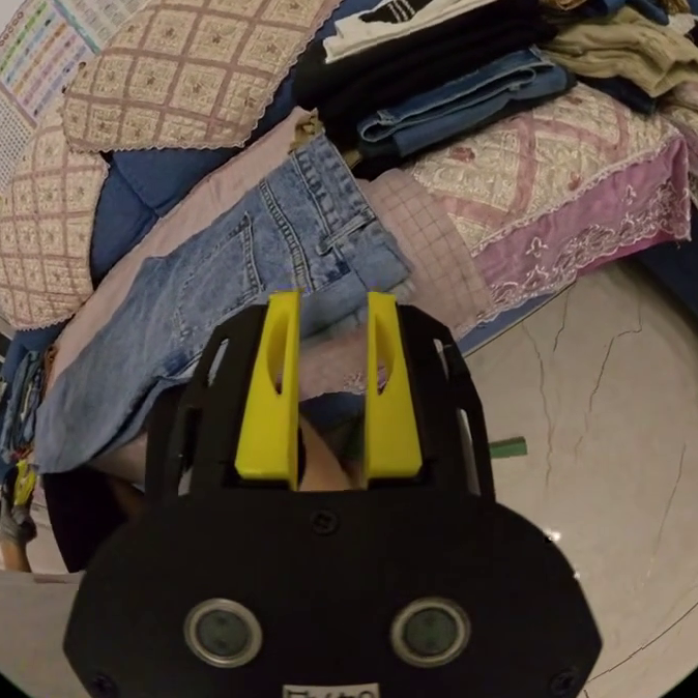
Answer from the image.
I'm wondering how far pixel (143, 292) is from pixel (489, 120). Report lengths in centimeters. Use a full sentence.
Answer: The segment joining pixel (489, 120) and pixel (143, 292) has a length of 89.6 centimeters.
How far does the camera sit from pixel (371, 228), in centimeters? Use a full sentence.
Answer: Measured from the camera, pixel (371, 228) is 34.6 centimeters away.
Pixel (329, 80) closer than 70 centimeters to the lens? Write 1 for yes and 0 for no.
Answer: 1
